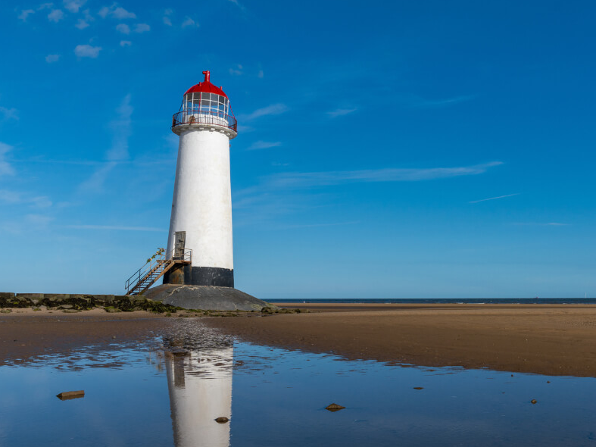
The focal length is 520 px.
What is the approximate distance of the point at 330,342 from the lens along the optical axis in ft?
54.8

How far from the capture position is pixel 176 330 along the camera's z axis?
2105cm

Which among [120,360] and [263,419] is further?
[120,360]

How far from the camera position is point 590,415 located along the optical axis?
21.3ft

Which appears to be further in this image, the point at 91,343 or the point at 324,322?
the point at 324,322

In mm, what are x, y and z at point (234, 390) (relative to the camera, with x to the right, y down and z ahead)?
(-1031, 2760, 8543)

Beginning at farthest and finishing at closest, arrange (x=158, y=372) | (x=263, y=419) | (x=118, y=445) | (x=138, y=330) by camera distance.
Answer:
1. (x=138, y=330)
2. (x=158, y=372)
3. (x=263, y=419)
4. (x=118, y=445)

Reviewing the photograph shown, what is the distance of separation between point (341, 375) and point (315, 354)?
12.1 feet

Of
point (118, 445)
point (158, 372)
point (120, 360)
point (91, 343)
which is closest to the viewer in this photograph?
point (118, 445)

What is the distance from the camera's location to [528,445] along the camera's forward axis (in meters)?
5.31

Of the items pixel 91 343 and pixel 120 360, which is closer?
pixel 120 360

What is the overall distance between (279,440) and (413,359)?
24.7 ft

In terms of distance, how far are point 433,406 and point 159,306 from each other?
92.4 ft

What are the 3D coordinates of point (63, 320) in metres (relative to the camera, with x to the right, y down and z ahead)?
(-11.12, 4.75, 25.88)

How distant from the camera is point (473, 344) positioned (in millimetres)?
14914

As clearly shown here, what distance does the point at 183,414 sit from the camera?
6922 mm

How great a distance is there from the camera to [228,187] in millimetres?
38670

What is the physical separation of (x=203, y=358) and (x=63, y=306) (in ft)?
81.4

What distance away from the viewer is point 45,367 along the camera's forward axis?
1141 cm

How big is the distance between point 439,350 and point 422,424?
7.98 m

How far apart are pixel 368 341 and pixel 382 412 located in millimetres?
9934

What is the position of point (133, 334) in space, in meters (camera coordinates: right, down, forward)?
(-5.86, 4.05, 19.18)

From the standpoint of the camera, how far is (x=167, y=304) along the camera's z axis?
34.4 meters
